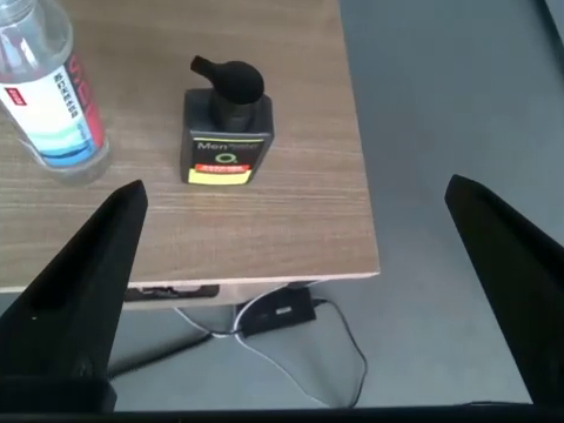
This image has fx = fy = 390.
Q1. Say the depth of the black pump bottle at x=225, y=140.
Options: 53.0 centimeters | 26.7 centimeters | 105.0 centimeters
A1. 26.7 centimeters

Q2. Need depth of the spot at pixel x=255, y=396 from the camera.
Options: 219.4 centimeters | 102.1 centimeters
A2. 102.1 centimeters

Q3. Compute the depth of the spot at pixel x=5, y=200 in camera coordinates.
Options: 7.2 centimeters | 30.2 centimeters | 14.8 centimeters | 3.5 centimeters
A3. 30.2 centimeters

Q4. Is the spot at pixel x=398, y=313 more remote from the camera than the spot at pixel x=226, y=31?
Options: No | Yes
A4. Yes

Q5. I want to know how far the spot at pixel x=374, y=358 is from the camera.
Options: 113.5 centimeters | 73.2 centimeters | 272.9 centimeters | 176.0 centimeters
A5. 113.5 centimeters

Q6. At what distance from the camera does the spot at pixel x=4, y=120 appear?
Options: 307.8 centimeters | 31.7 centimeters | 144.3 centimeters | 67.7 centimeters
A6. 31.7 centimeters

Q7. Depth estimate for the spot at pixel x=344, y=354, please.
Options: 111.1 centimeters | 172.4 centimeters | 267.5 centimeters
A7. 111.1 centimeters

Q8. I'd like to know the distance between the spot at pixel x=5, y=200 and the black pump bottle at x=225, y=140.
Options: 29.9 centimeters | 19.5 centimeters
A8. 19.5 centimeters

